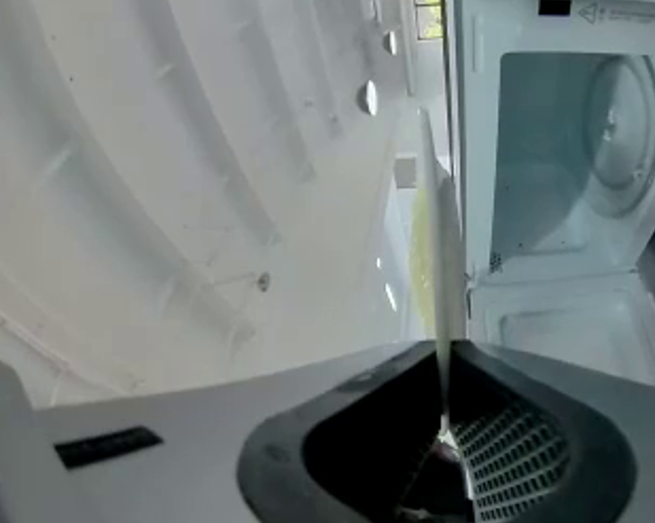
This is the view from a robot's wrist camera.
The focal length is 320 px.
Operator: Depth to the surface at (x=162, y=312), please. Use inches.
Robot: 126.9
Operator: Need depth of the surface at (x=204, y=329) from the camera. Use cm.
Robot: 374.8
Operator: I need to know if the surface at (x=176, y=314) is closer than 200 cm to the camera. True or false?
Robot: false
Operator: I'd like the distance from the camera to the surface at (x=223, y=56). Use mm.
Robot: 3671
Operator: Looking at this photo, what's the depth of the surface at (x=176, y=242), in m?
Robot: 3.247
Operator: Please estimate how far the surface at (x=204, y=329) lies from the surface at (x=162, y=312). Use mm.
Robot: 622
